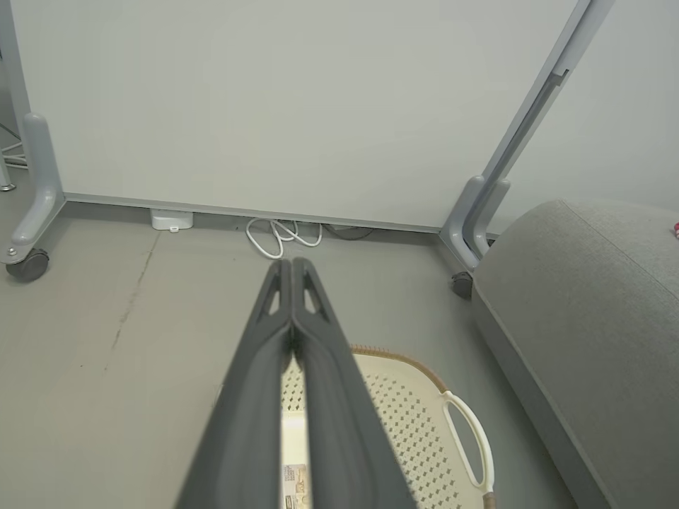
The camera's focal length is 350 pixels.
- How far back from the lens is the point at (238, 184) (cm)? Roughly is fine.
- around 75 cm
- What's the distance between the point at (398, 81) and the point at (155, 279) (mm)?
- around 623 mm
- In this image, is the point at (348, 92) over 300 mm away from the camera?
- yes
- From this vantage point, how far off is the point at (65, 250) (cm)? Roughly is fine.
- around 65 cm
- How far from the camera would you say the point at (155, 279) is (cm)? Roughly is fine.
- around 66 cm
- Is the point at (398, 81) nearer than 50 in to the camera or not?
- yes
